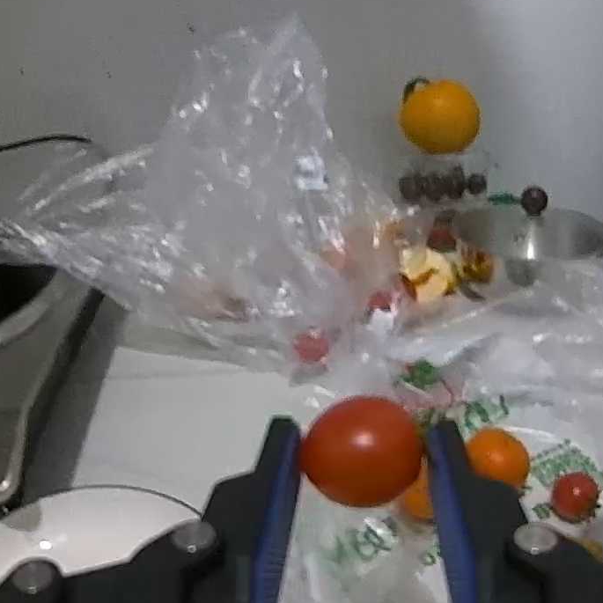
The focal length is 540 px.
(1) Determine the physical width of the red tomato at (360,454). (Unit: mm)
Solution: 26
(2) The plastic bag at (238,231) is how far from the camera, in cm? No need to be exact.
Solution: 40
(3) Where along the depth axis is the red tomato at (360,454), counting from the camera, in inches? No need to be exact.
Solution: 4
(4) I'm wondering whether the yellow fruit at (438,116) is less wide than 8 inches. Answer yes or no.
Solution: Yes
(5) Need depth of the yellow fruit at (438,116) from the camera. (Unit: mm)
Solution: 595
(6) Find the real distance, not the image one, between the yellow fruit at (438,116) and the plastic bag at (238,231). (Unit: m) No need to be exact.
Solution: 0.31
